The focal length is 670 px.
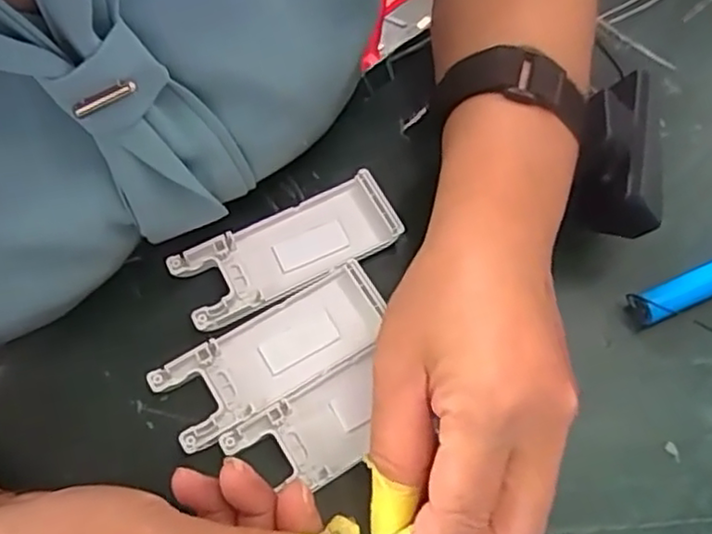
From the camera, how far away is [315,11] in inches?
10.86

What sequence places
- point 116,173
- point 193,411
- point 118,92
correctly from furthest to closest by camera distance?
point 193,411 → point 116,173 → point 118,92

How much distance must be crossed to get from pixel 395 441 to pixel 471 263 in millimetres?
68

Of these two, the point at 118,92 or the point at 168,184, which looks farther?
the point at 168,184

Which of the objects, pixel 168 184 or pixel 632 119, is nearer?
pixel 168 184

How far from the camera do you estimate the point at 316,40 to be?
0.284m

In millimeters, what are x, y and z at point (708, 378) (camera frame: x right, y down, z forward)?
(160, 51, 307)

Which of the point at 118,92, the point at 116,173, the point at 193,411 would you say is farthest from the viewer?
the point at 193,411

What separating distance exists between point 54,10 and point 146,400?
16.1cm

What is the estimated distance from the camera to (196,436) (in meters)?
0.276

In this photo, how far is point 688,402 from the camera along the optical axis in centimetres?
30.3

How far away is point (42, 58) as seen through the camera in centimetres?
22.0

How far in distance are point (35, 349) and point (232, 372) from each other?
92 mm

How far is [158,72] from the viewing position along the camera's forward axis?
0.244 metres

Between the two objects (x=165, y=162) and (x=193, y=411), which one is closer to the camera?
(x=165, y=162)

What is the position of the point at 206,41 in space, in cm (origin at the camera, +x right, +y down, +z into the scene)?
(-5.8, -8.7, 25.4)

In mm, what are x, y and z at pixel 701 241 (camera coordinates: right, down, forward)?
(173, -13, 340)

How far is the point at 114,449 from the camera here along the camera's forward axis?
0.282m

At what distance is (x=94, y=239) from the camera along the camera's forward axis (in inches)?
10.61

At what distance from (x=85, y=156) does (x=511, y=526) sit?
0.676 ft

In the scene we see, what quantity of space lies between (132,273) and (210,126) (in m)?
0.086

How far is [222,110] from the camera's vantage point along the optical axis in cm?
27.5

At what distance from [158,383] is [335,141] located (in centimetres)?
15.1
